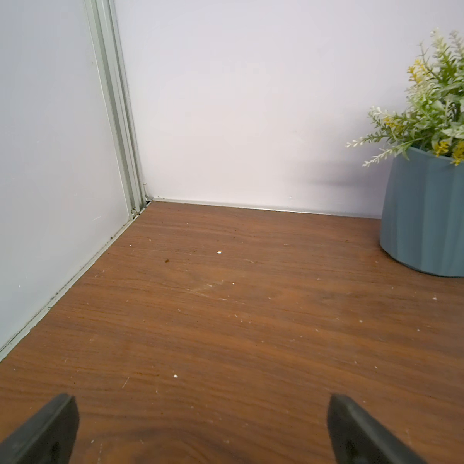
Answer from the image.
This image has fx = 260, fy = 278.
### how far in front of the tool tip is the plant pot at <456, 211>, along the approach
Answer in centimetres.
17.5 centimetres

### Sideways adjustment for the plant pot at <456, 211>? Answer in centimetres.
24.9 centimetres to the right

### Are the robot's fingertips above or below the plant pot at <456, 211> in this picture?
below

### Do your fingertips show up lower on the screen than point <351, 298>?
yes

